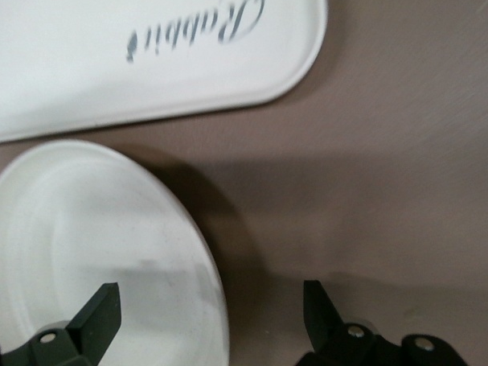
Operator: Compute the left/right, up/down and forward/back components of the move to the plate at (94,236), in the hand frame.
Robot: 3.3in left; 0.4in up; 2.0in forward
